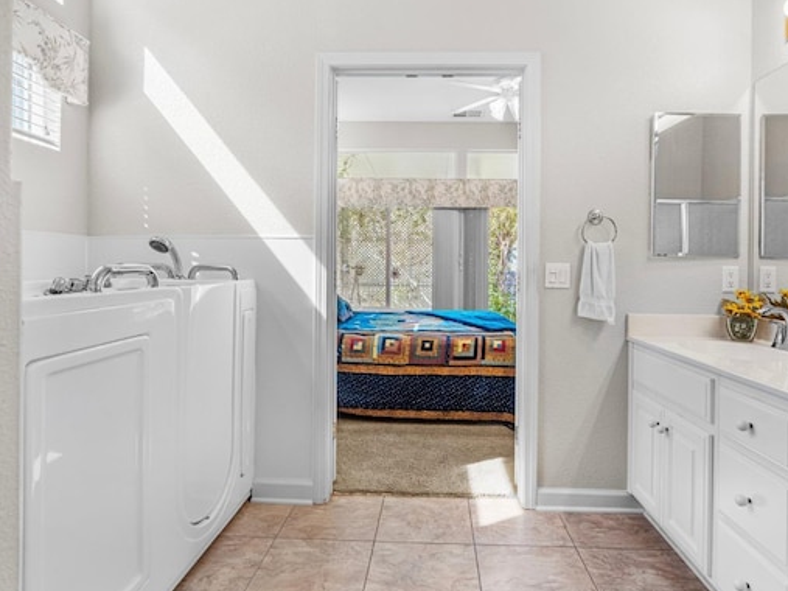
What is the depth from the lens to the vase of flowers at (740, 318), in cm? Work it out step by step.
Edge pixels: (742, 289), (742, 342)
Physical size parallel to the image plane ≈ 22.4 cm
Apparent size = 342 − 289 = 53 px
Focal length ≈ 560 px
Distance from the camera = focal length × physical size ÷ apparent size = 560 × 22.4 ÷ 53 = 236.7 cm
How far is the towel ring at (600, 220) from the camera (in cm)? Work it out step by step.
Edge pixels: (580, 229), (618, 229)
Physical size parallel to the image plane ≈ 17.1 cm
Apparent size = 618 − 580 = 38 px
Distance from the camera = focal length × physical size ÷ apparent size = 560 × 17.1 ÷ 38 = 252.0 cm
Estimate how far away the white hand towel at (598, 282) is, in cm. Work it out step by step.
Edge pixels: (596, 241), (596, 321)
Physical size parallel to the image plane ≈ 34.8 cm
Apparent size = 321 − 241 = 80 px
Distance from the camera = focal length × physical size ÷ apparent size = 560 × 34.8 ÷ 80 = 243.6 cm
